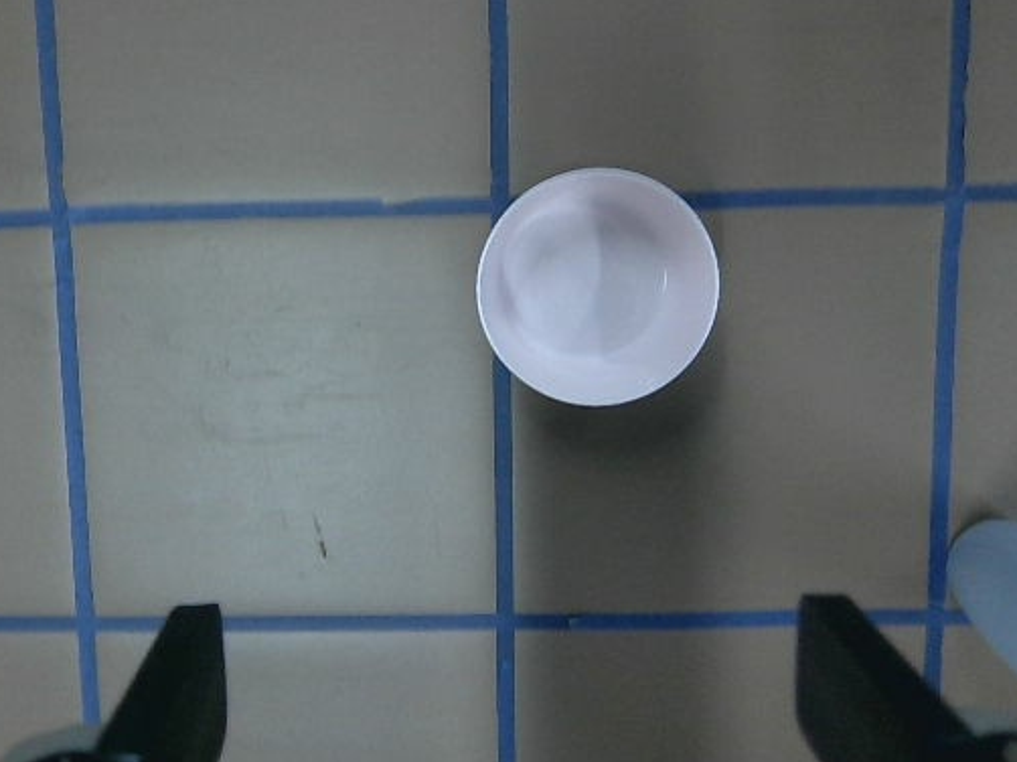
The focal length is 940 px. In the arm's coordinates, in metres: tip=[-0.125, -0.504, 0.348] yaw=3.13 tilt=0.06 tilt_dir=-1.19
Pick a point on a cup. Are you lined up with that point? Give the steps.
Cup: at (1007, 568)
Going straight down, the gripper lands at: (474, 352)
Error right in the picture ~ 0.259 m
Error up in the picture ~ -0.105 m
Picture right, in the arm's axes = (cos(yaw), sin(yaw)) = (cos(3.13), sin(3.13)) = (-1.000, 0.012)
Picture up, in the arm's axes = (-sin(yaw), cos(yaw)) = (-0.012, -1.000)
Move = error right * picture right + error up * picture up = 0.259 * (-1.000, 0.012) + (-0.105) * (-0.012, -1.000) = (-0.258, 0.108) m
Goal = tip + move = (-0.125, -0.504) + (-0.258, 0.108) = (-0.383, -0.396) m
Length of the move = sqrt((-0.258)**2 + 0.108**2) = 0.280 m
Lined up (within 0.02 m)? 0.280 >= 0.02, so no
